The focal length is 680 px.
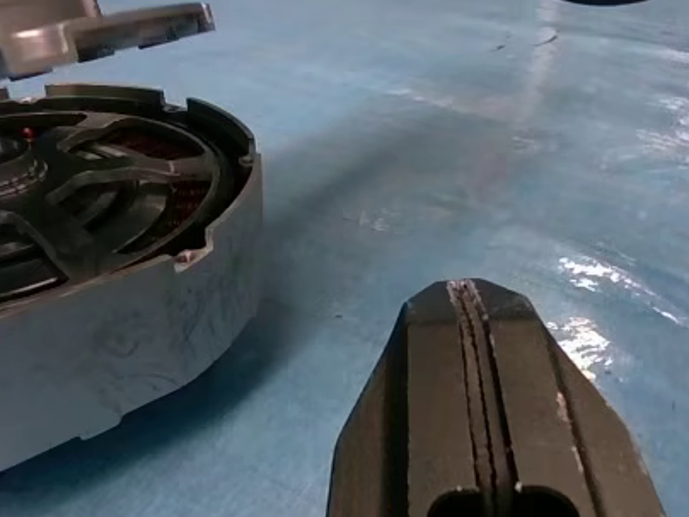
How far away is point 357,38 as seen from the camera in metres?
0.295

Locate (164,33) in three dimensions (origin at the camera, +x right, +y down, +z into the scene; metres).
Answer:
(-0.026, -0.033, 0.097)

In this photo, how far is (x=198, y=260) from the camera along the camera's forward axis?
10.5 cm

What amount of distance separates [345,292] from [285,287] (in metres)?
0.013

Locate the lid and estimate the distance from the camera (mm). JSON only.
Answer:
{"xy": [16, 29], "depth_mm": 79}

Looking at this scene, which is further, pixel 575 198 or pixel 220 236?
pixel 575 198

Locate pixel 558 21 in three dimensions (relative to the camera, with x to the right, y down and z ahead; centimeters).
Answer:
(11.2, -12.5, 33.8)

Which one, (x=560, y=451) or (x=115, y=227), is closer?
(x=560, y=451)

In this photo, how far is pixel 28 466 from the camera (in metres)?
0.112

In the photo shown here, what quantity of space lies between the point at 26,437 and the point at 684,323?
0.131 meters

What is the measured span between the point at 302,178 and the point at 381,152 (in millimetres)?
29

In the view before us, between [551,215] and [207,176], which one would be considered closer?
[207,176]

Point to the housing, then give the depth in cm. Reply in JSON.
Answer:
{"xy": [92, 345], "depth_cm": 9.7}

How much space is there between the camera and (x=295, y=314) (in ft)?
0.465

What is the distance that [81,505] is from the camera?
107 millimetres

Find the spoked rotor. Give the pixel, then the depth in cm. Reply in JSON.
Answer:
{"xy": [16, 198], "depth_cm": 11.4}

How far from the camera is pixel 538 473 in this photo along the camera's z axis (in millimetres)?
62

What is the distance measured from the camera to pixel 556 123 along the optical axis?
0.756 feet

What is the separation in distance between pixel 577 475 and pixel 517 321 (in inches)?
0.88

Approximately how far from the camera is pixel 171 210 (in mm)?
119
